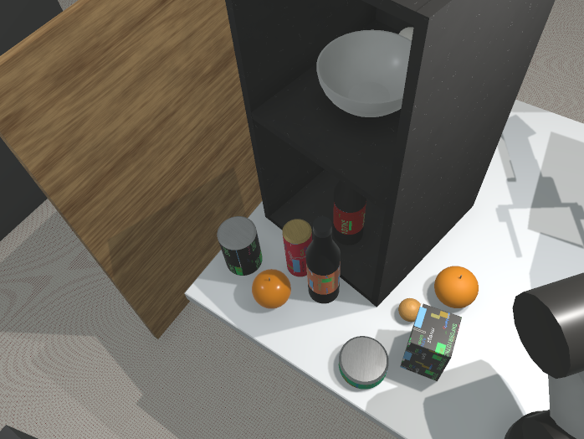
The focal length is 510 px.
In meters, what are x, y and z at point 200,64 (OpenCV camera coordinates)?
(-0.226, -0.381, 1.263)

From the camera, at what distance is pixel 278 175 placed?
3.325 feet

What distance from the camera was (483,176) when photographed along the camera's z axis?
992mm

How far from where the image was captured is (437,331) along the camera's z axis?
81.3 cm

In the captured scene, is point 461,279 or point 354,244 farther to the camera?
point 354,244

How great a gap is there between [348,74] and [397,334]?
468mm

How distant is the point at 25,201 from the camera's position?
6.520 ft

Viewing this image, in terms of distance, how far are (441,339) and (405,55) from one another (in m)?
0.45

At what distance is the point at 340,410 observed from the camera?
155.5cm

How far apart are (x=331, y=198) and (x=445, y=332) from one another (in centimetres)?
39.7

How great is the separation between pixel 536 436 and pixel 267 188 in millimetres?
603

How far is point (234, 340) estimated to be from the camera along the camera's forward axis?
1697 millimetres

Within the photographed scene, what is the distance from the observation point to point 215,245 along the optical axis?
5.781ft

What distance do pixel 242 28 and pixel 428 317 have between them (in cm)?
52.2

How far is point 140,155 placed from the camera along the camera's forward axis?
4.024 ft

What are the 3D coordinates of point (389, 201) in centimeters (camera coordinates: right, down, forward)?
(13.2, -2.4, 70.2)

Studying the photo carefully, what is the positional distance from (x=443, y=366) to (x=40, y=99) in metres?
0.84

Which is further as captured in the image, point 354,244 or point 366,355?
point 354,244

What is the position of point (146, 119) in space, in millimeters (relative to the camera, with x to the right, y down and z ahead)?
(-337, -232, 1188)

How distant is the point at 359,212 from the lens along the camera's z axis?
94.6 centimetres
